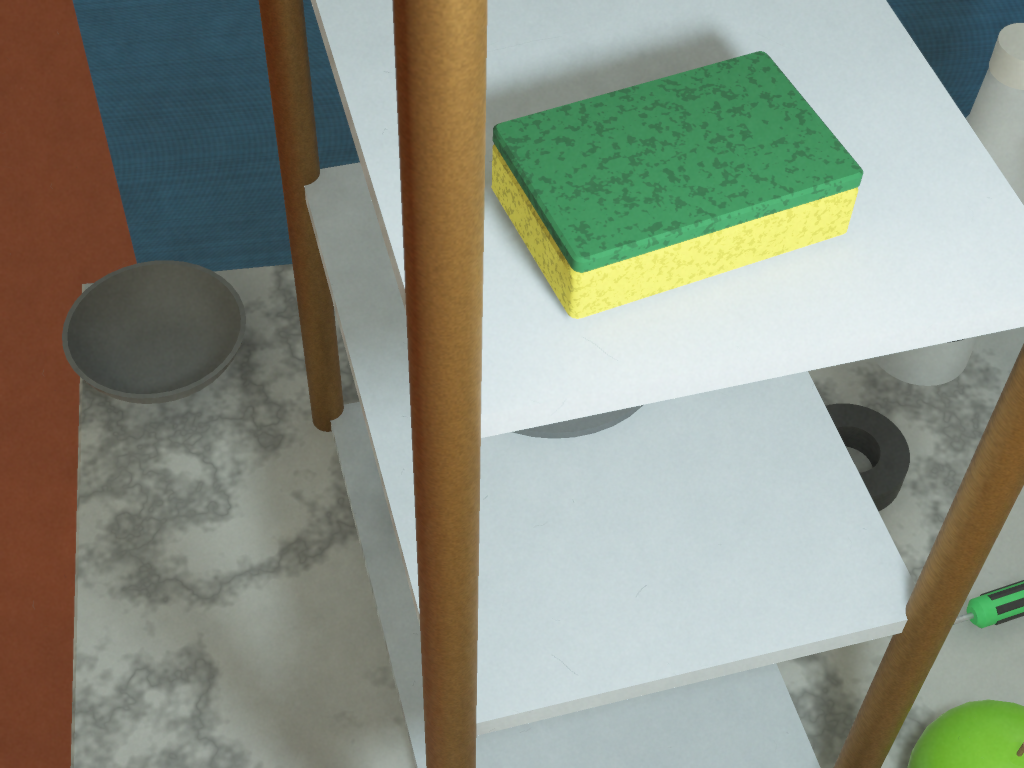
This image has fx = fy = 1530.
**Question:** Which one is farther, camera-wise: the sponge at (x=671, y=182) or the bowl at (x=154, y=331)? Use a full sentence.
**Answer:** Seen from the camera, of the sponge at (x=671, y=182) and the bowl at (x=154, y=331) the further one is the bowl.

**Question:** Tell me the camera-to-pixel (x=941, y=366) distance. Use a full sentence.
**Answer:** Relative to the camera, pixel (x=941, y=366) sits at a depth of 890 mm.

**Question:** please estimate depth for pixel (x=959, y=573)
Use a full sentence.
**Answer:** Measured from the camera, pixel (x=959, y=573) is 544 mm away.

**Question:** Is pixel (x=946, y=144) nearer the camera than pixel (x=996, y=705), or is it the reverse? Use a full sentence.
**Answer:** Of pixel (x=946, y=144) and pixel (x=996, y=705), nearest the camera position is pixel (x=946, y=144).

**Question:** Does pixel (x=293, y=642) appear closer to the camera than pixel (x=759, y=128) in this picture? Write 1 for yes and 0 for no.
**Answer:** 0

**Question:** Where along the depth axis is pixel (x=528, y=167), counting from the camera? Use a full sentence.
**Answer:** Measured from the camera, pixel (x=528, y=167) is 430 mm away.

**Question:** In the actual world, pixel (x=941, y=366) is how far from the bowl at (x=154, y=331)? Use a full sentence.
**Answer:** The real-world distance between pixel (x=941, y=366) and the bowl at (x=154, y=331) is approximately 464 mm.

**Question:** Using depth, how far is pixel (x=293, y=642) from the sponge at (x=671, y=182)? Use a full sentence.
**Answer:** The real-world distance between pixel (x=293, y=642) and the sponge at (x=671, y=182) is approximately 437 mm.

